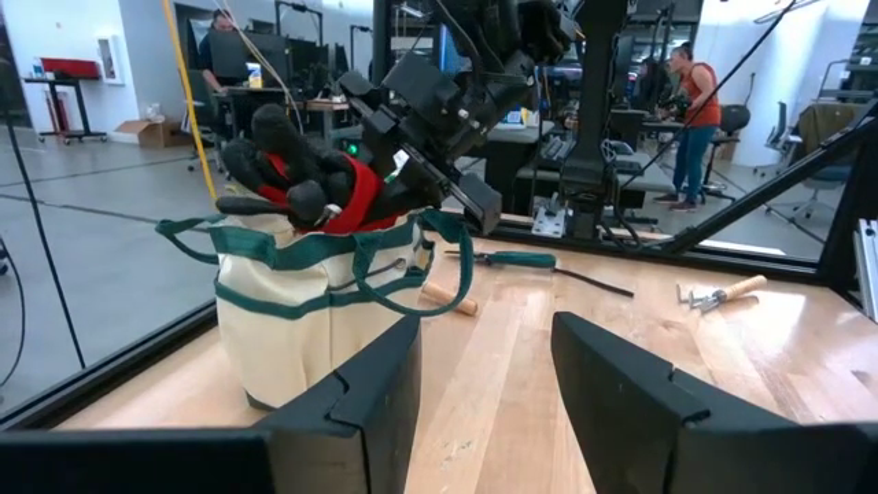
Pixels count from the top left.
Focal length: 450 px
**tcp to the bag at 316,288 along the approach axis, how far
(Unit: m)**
0.192 m

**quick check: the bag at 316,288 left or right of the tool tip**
Left

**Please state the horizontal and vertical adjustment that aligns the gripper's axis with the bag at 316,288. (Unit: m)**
0.101 m left / 0.078 m down

